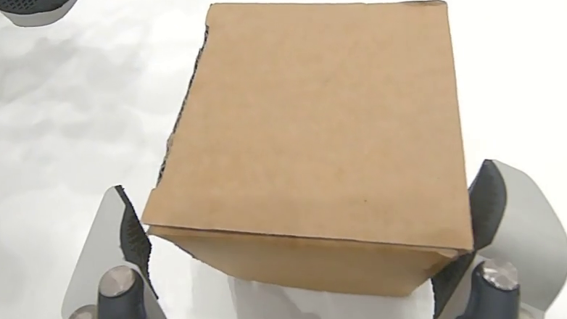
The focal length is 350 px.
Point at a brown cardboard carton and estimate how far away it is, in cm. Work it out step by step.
Pixel: (318, 114)
Edges: (166, 152), (463, 147)
Size in the image = √((463 − 166)² + (152 − 147)²) = 297 px
Physical size ≈ 8.1 cm
Depth = focal length × physical size / size in the image = 350 × 8.1 / 297 = 9.5 cm
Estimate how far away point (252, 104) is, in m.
0.103
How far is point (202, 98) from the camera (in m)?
0.105
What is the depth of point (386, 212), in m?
0.087
